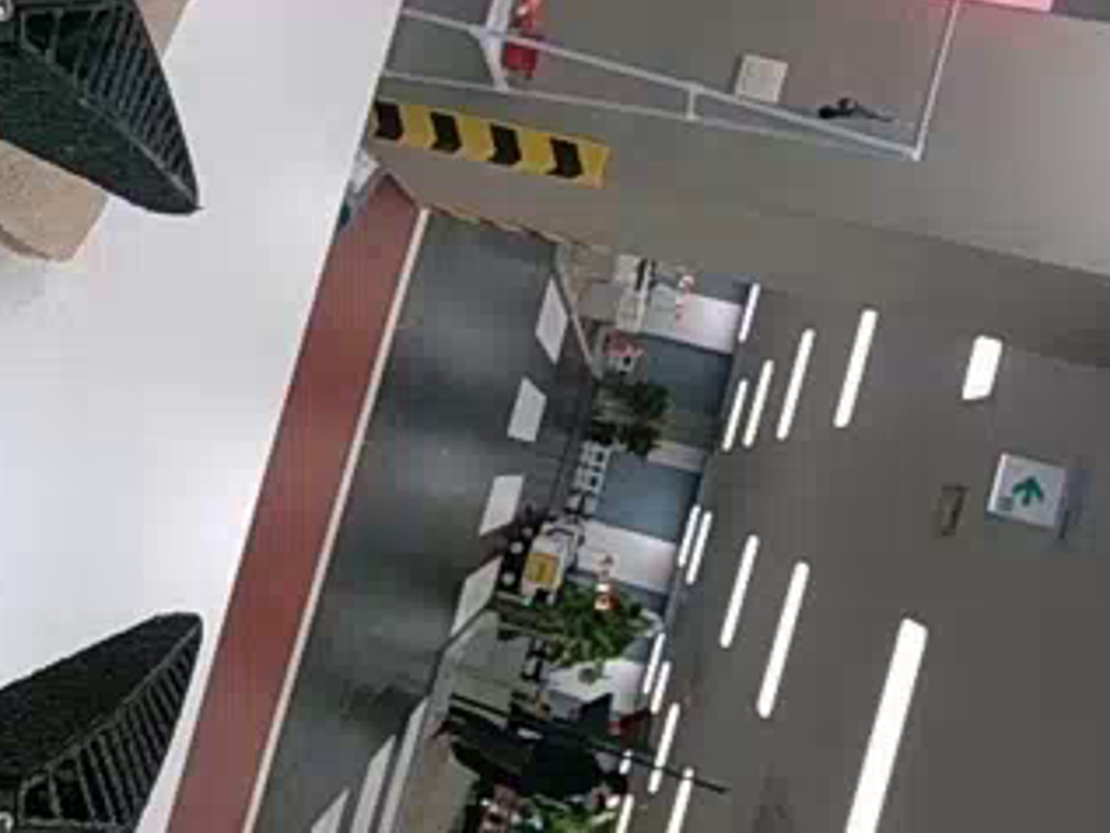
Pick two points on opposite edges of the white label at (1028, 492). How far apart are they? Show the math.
Physical span ≈ 20.7 cm
Edges: (1022, 518), (1036, 464)
Span in the image = sqrt((1036 - 1022)^2 + (518 - 464)^2) = 56 px
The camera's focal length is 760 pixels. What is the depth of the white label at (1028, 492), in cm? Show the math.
Distance = focal length * physical span / span in the image = 760 * 20.7 / 56 = 280.9 cm
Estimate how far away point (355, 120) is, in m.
0.626
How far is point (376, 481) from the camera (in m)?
3.538
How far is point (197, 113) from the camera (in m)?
0.437
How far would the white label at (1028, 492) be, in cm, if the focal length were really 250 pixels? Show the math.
Distance = focal length * physical span / span in the image = 250 * 20.7 / 56 = 92.4 cm
